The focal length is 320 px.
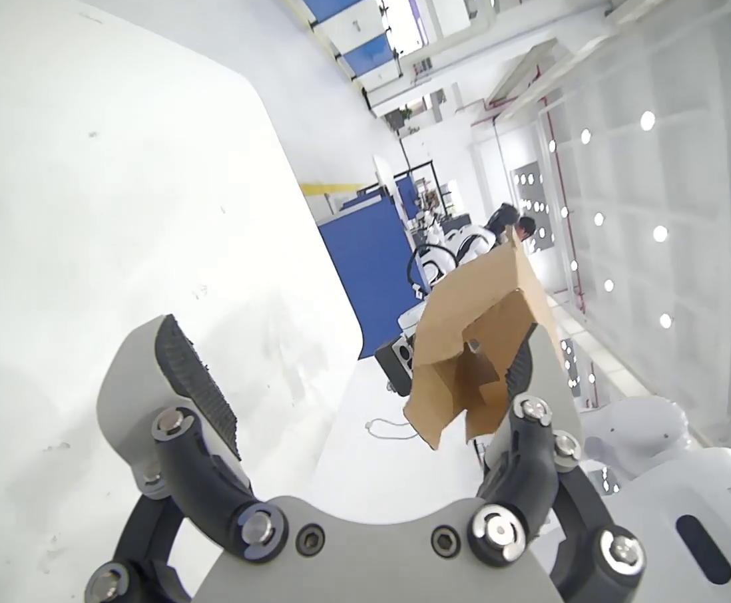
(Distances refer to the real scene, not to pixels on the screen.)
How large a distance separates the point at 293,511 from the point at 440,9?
7.12 m

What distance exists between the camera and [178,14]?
174.5 centimetres

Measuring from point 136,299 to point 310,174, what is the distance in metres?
2.77

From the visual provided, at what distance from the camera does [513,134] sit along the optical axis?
639.7 centimetres

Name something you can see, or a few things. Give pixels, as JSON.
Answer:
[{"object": "carton", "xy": [478, 345]}]

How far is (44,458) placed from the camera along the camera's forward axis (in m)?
0.18

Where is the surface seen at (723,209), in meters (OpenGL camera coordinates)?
(3.954, 1.036, -3.148)

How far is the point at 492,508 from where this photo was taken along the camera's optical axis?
0.06 meters

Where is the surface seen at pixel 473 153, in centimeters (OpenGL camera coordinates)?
(223.1, 305.6, -658.4)

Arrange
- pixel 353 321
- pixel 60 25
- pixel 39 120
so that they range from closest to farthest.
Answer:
pixel 39 120
pixel 60 25
pixel 353 321

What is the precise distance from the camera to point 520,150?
21.083 ft

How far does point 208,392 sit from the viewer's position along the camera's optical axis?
9.3 cm

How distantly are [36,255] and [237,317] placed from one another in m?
0.20

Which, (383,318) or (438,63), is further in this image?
(438,63)

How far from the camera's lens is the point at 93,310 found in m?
0.24

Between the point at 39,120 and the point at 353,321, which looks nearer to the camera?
the point at 39,120

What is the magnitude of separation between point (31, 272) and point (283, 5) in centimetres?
477.7

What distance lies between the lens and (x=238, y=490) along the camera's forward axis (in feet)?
0.23
